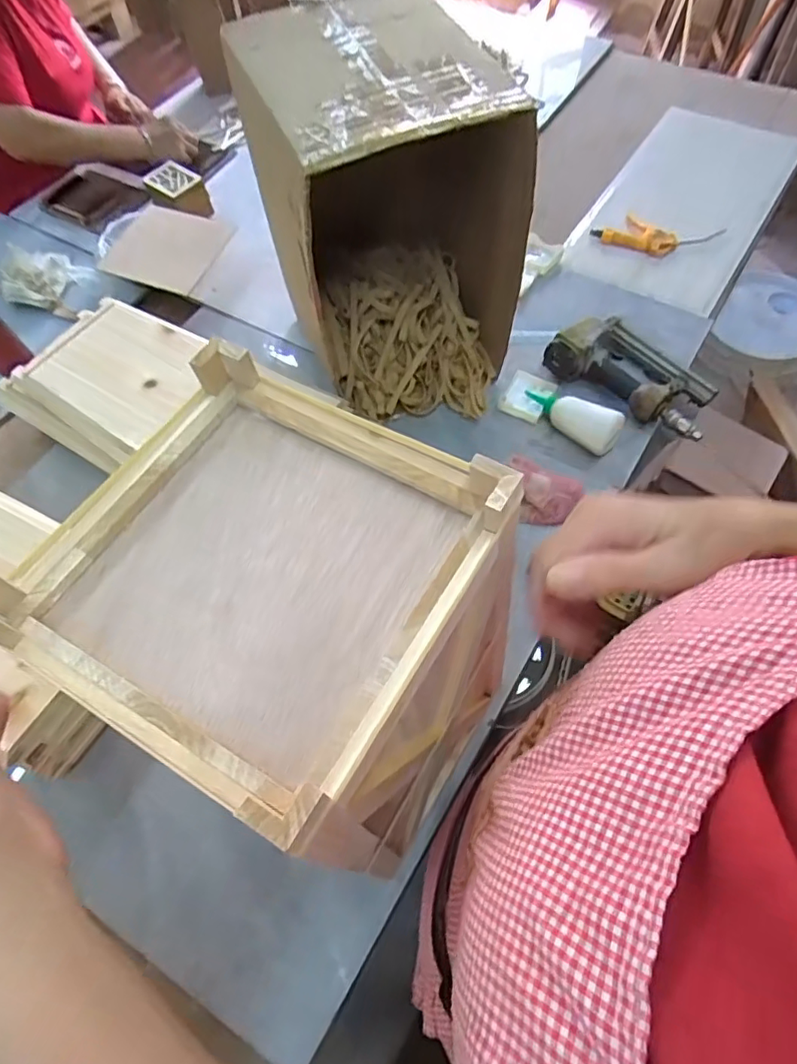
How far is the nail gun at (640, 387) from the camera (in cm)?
88.3
